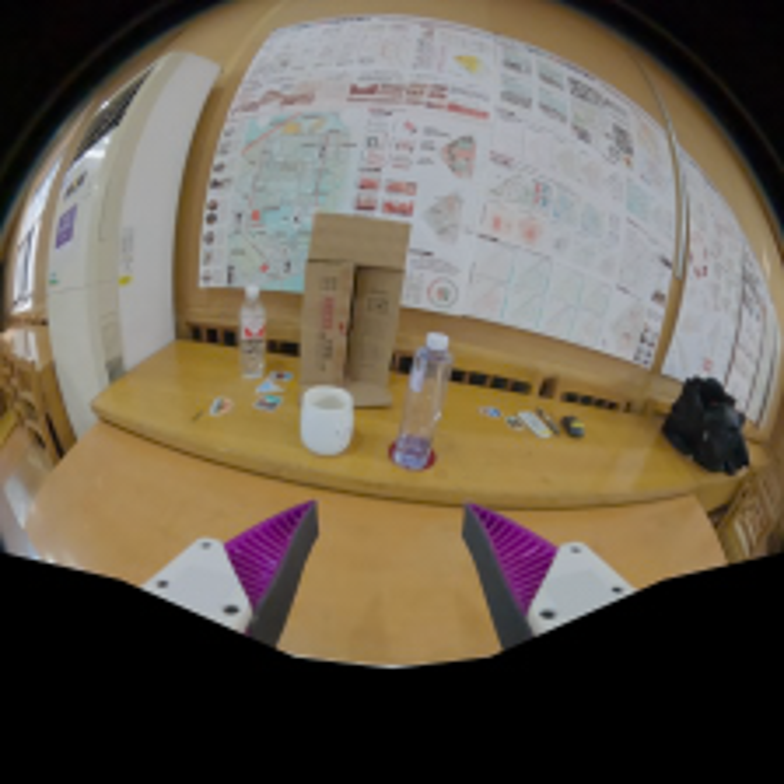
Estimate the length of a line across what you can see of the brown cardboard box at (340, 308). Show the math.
Physical span ≈ 21.8 cm
Endpoints: (302, 304), (396, 315)
Apparent span = √((396 − 302)² + (315 − 304)²) = 95 px
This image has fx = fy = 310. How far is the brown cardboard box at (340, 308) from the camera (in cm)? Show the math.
Distance = focal length × physical span / apparent span = 310 × 21.8 / 95 = 71.1 cm
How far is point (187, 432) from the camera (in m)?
0.491
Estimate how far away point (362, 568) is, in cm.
38.6
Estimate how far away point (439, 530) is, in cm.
47.3
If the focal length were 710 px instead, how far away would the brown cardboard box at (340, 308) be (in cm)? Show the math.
Distance = focal length × physical span / apparent span = 710 × 21.8 / 95 = 162.9 cm
